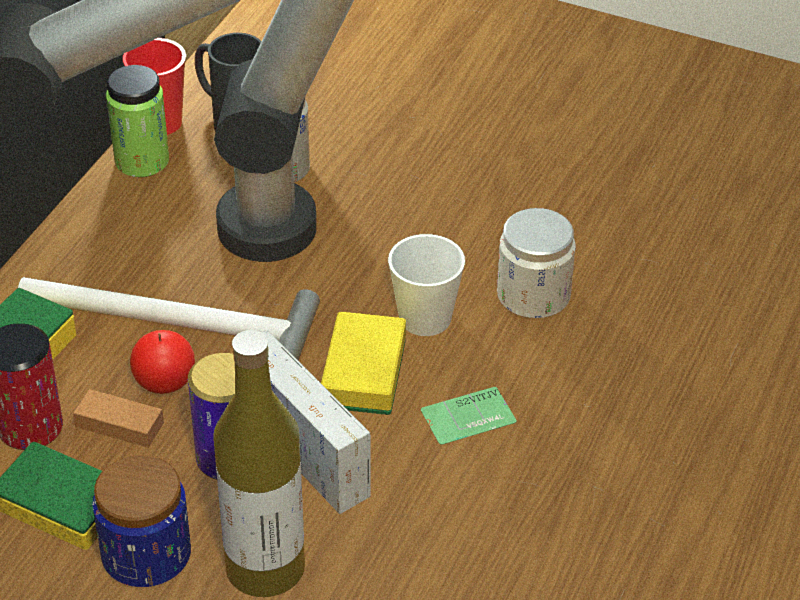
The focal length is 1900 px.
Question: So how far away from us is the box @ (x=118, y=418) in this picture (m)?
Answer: 1.91

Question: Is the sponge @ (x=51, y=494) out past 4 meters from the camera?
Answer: no

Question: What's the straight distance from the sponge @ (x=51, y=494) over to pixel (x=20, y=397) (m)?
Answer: 0.10

